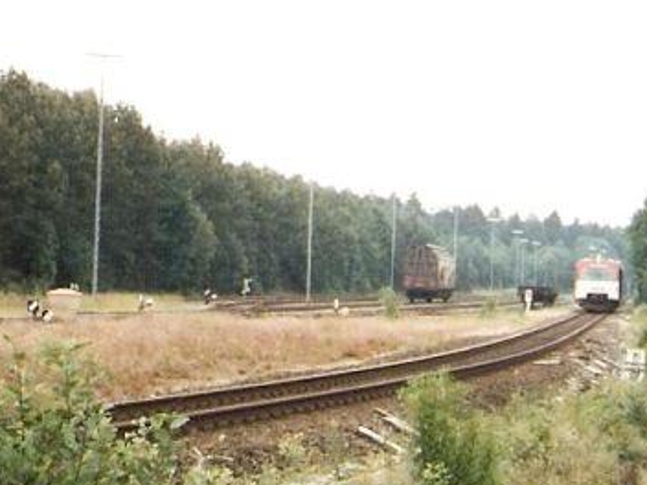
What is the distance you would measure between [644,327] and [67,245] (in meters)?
30.7

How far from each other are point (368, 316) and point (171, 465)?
148ft

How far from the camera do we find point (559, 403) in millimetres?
22091

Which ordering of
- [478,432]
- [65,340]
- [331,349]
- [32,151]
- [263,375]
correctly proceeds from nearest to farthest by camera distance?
[65,340], [478,432], [263,375], [331,349], [32,151]

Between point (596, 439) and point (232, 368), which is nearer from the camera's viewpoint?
point (596, 439)

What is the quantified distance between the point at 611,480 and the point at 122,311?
1323 inches

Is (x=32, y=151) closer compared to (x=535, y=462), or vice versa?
(x=535, y=462)

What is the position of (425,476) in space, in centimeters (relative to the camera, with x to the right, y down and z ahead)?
(100, 231, 1292)

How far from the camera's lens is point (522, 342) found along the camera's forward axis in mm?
41498

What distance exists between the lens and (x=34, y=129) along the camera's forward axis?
6492cm

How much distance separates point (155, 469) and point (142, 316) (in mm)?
30346

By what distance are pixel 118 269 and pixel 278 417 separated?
5625 centimetres

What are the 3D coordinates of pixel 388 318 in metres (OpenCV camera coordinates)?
(2.50, 2.93, 50.24)

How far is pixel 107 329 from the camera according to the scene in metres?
31.5

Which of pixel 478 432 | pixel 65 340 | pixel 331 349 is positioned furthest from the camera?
pixel 331 349

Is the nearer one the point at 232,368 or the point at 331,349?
the point at 232,368

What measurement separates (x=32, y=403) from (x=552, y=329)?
46072 millimetres

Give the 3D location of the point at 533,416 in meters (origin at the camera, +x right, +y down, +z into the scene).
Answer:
(3.06, 2.53, 19.09)

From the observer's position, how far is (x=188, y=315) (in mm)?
40960

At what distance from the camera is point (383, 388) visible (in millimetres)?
23782

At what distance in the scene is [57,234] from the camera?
66.4m

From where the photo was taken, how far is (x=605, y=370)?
113ft

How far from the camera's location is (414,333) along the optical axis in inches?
1698
